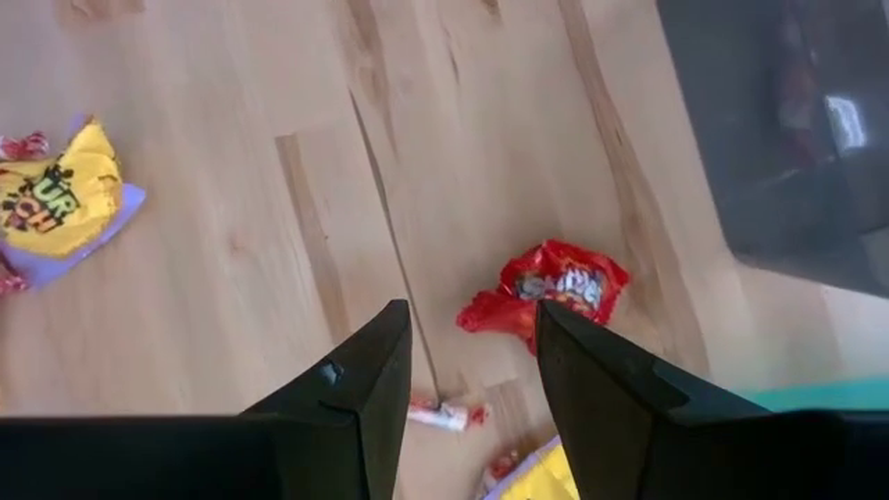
> Please say whether the small stick seen at (442, 415) lies to the right of the robot's hand. (Y/N)
N.
> Compute the x-y correction (gripper frame, no approach) needed to point the gripper at the yellow packet seen at (54, 202).
Left: 0.182 m, then up: 0.005 m.
> Robot, how far forward along the approach axis is the yellow packet seen at (54, 202) from your fingertips?
0.097 m.
> I want to know how far the small stick seen at (442, 415) is from the camera.
0.231 m.
> Am I supposed to move up or down in my camera frame to point at the small stick seen at (442, 415)?
Down.
